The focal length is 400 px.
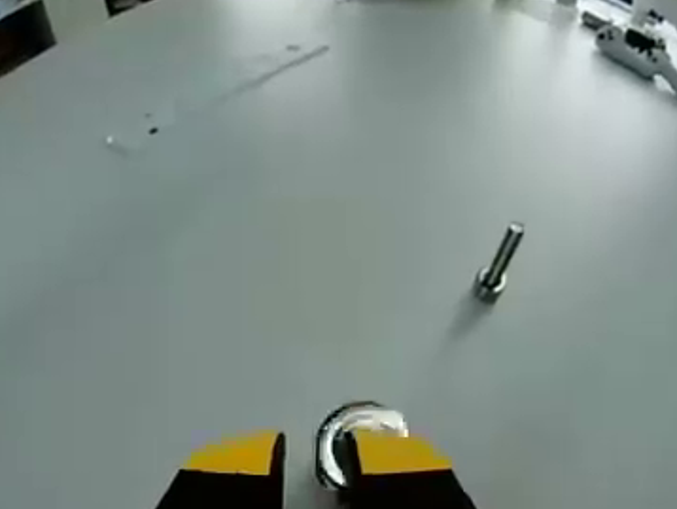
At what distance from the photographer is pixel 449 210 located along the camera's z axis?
0.939 feet

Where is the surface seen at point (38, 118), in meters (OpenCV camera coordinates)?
(-0.394, -0.184, 0.403)

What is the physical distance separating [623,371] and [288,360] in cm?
21.3

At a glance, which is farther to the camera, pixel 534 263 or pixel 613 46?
pixel 613 46

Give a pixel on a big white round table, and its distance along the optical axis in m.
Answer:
(150, 228), 0.275 m

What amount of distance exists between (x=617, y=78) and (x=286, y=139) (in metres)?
0.56

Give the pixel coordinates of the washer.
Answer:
(356, 422)

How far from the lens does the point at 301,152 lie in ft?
1.07

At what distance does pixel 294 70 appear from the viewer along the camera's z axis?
42.8cm

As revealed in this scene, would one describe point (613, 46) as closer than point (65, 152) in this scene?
No

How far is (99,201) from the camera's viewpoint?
0.29m

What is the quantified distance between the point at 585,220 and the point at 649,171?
16.2 centimetres

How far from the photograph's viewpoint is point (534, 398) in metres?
0.20

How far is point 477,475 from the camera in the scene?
0.17m

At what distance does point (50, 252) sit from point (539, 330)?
358mm

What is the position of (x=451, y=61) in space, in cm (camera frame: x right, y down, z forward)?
(14.6, -24.2, 45.4)

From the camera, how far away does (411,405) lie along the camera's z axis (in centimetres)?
19.8

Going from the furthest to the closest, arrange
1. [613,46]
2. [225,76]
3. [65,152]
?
[613,46] → [225,76] → [65,152]

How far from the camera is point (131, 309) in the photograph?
23.1 cm
